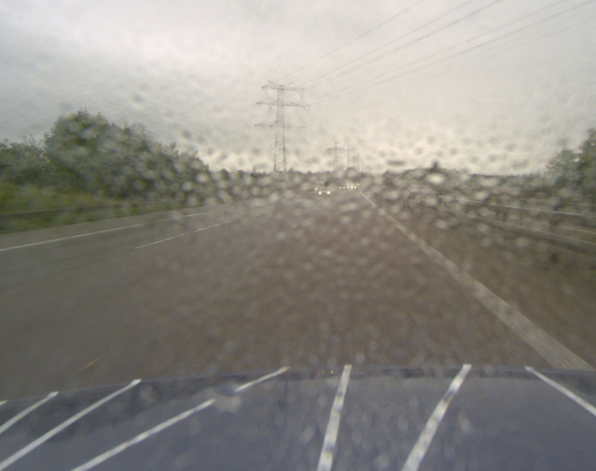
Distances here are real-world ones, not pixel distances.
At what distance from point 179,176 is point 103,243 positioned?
28.9 metres

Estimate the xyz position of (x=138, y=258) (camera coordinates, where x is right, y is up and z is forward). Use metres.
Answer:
(-3.83, -0.48, 9.58)

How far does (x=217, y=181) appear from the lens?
47103 mm

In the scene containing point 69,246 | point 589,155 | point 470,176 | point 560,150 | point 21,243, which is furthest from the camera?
point 470,176

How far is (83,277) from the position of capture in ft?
25.5

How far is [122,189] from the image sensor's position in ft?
124

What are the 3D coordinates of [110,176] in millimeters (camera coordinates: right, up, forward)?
(-17418, 5883, 36145)

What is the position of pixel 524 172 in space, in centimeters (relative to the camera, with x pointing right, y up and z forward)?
(3326, 910, 4633)

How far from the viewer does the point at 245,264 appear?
8.18 meters

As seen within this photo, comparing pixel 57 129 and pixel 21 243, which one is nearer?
pixel 21 243

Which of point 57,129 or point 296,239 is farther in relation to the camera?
point 57,129

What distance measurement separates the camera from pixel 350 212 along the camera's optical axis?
21.1 m

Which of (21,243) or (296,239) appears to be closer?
(296,239)

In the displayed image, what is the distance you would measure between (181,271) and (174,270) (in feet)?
0.96

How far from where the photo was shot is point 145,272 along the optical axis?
793cm

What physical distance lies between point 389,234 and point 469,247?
3.01 m

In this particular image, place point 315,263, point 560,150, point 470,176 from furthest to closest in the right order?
point 470,176 → point 560,150 → point 315,263

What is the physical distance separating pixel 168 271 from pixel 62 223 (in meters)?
14.4

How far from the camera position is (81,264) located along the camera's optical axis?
9.33 m

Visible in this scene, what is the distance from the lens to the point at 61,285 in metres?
7.39

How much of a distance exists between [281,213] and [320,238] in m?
11.5

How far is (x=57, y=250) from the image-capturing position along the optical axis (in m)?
11.7

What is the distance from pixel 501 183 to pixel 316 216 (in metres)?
49.2
